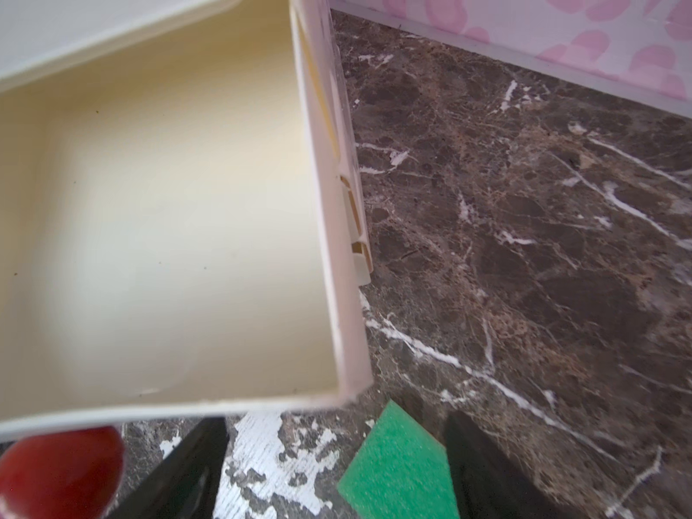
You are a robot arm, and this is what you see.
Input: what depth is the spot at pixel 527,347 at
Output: Around 0.234 m.
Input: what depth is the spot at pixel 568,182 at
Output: Around 0.273 m.
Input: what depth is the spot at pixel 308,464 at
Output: Around 0.233 m.
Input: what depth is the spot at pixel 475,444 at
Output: Around 0.078 m.
